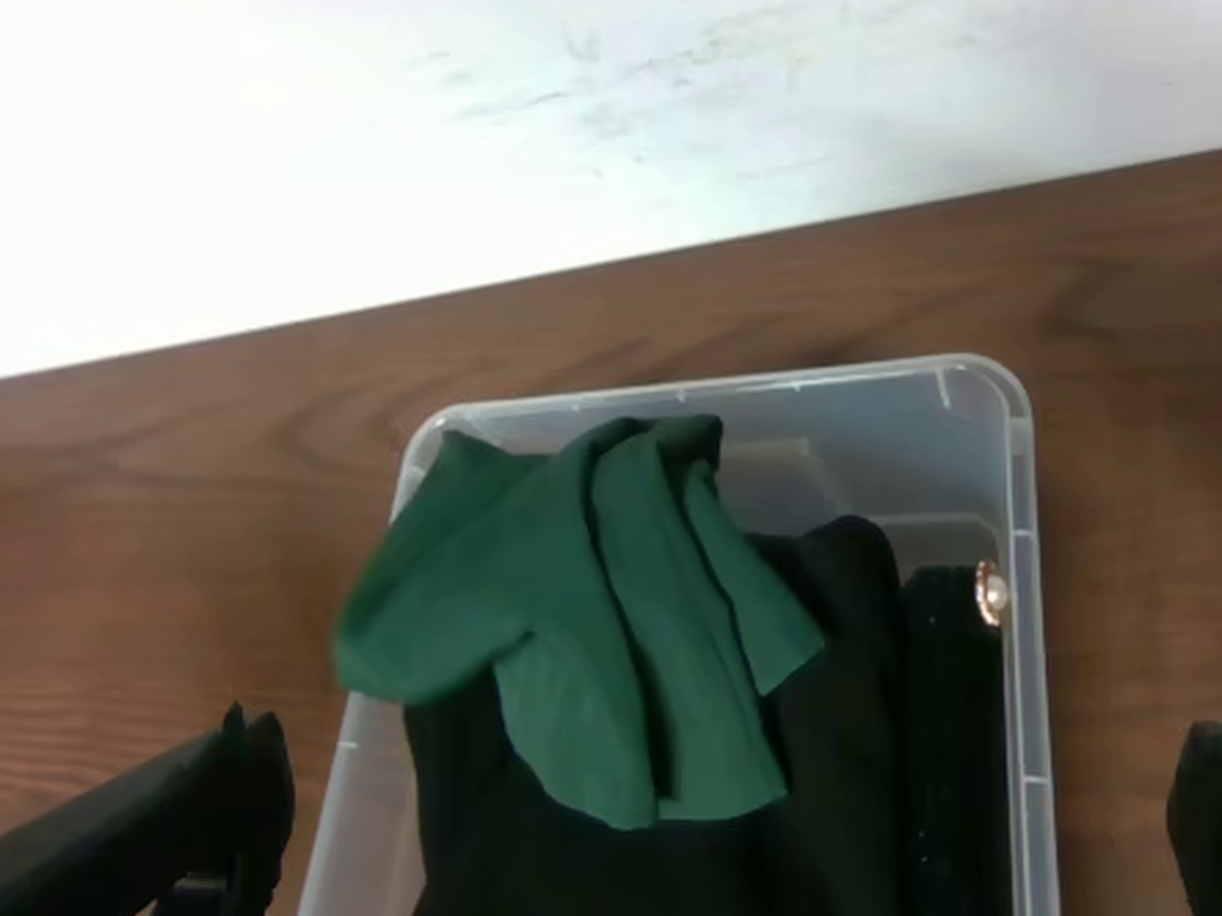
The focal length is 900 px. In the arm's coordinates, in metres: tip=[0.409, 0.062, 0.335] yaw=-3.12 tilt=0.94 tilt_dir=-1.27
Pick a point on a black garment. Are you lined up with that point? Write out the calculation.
Black garment: at (770, 884)
Where the gripper would land, going straight down: (986, 868)
Error right in the picture ≈ -0.068 m
Error up in the picture ≈ -0.005 m
Picture right, in the arm's axes = (cos(yaw), sin(yaw)) = (cos(-3.12), sin(-3.12)) = (-1.000, -0.022)
Picture up, in the arm's axes = (-sin(yaw), cos(yaw)) = (0.022, -1.000)
Move = error right × picture right + error up × picture up = -0.068 × (-1.000, -0.022) + (-0.005) × (0.022, -1.000) = (0.068, 0.006) m
Target = tip + move = (0.409, 0.062) + (0.068, 0.006) = (0.477, 0.068) m
Length of the move = √(0.068² + 0.006²) = 0.068 m
Lined up (within 0.02 m)? 0.068 ≥ 0.02, so no
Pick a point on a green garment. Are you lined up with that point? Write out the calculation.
Green garment: at (566, 566)
Where the gripper would land, going straight down: (986, 868)
Error right in the picture ≈ -0.128 m
Error up in the picture ≈ 0.099 m
Picture right, in the arm's axes = (cos(yaw), sin(yaw)) = (cos(-3.12), sin(-3.12)) = (-1.000, -0.022)
Picture up, in the arm's axes = (-sin(yaw), cos(yaw)) = (0.022, -1.000)
Move = error right × picture right + error up × picture up = -0.128 × (-1.000, -0.022) + 0.099 × (0.022, -1.000) = (0.130, -0.096) m
Target = tip + move = (0.409, 0.062) + (0.130, -0.096) = (0.539, -0.034) m
Length of the move = √(0.130² + (-0.096)²) = 0.162 m
Lined up (within 0.02 m)? 0.162 ≥ 0.02, so no
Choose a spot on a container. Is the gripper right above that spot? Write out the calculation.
Container: at (886, 440)
Where the gripper would land, going straight down: (986, 868)
Error right in the picture ≈ -0.026 m
Error up in the picture ≈ 0.179 m
Picture right, in the arm's axes = (cos(yaw), sin(yaw)) = (cos(-3.12), sin(-3.12)) = (-1.000, -0.022)
Picture up, in the arm's axes = (-sin(yaw), cos(yaw)) = (0.022, -1.000)
Move = error right × picture right + error up × picture up = -0.026 × (-1.000, -0.022) + 0.179 × (0.022, -1.000) = (0.030, -0.178) m
Target = tip + move = (0.409, 0.062) + (0.030, -0.178) = (0.439, -0.116) m
Length of the move = √(0.030² + (-0.178)²) = 0.181 m
Lined up (within 0.02 m)? 0.181 ≥ 0.02, so no
